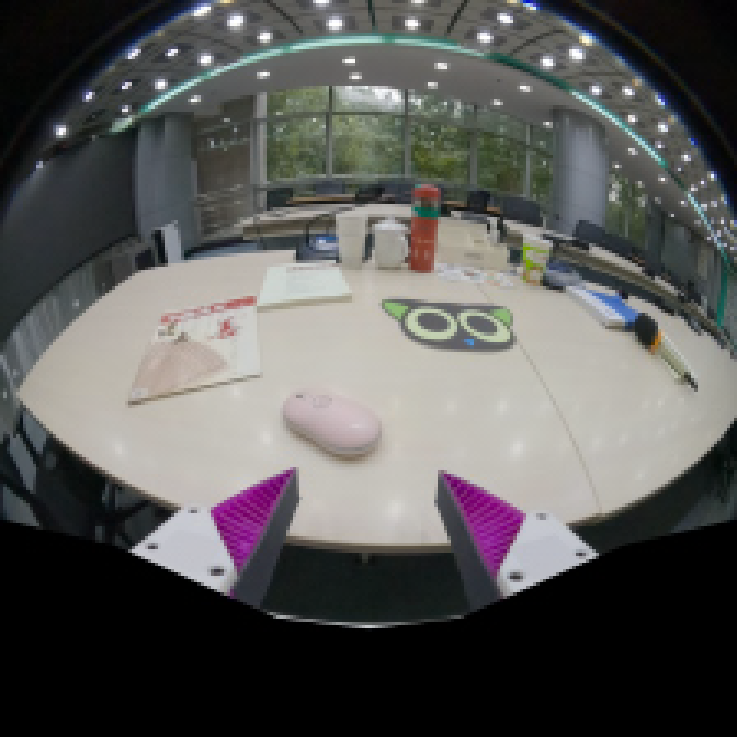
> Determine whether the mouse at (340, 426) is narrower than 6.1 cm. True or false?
True.
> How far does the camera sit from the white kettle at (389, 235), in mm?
About 630 mm.
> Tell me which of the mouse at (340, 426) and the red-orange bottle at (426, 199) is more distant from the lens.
The red-orange bottle.
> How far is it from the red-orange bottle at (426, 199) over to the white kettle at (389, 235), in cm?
About 12.6 cm.
